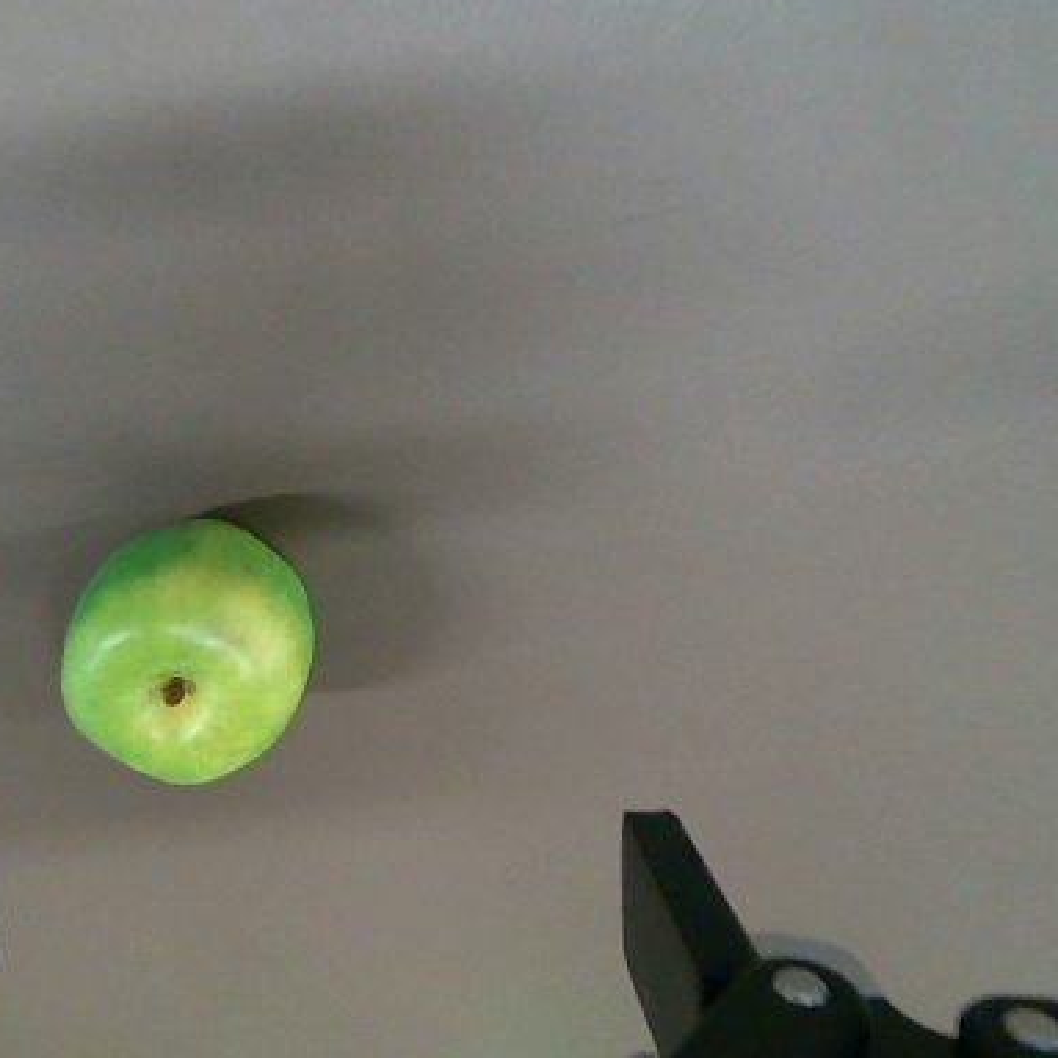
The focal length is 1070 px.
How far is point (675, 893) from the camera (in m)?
0.124
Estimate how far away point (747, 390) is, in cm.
34.7
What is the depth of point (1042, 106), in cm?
30.8
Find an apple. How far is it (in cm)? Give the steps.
Pixel: (186, 661)
Edge pixels: (132, 767), (248, 534)
Apparent size = sqrt((248 - 132)^2 + (767 - 534)^2) = 260 px
Real size ≈ 8.1 cm
Depth = focal length * real size / apparent size = 1070 * 8.1 / 260 = 33.3 cm
